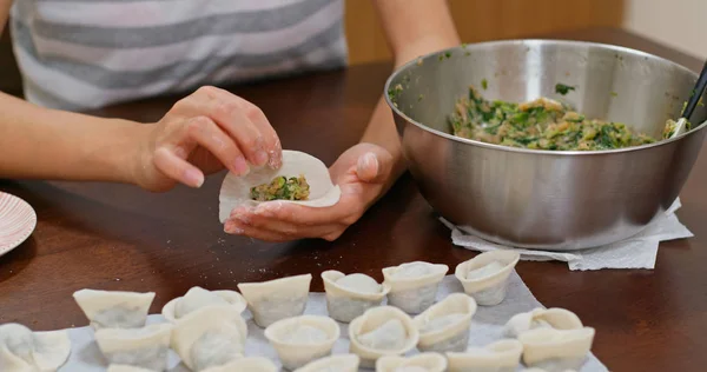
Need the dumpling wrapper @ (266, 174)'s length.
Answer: approx. 8.6 cm
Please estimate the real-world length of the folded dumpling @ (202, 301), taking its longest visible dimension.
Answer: approx. 5.5 cm
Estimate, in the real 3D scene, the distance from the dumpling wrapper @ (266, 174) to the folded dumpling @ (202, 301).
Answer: approx. 13.4 cm
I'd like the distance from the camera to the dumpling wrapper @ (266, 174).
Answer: approx. 98.3 cm
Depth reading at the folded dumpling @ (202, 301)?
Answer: approx. 89.0 cm
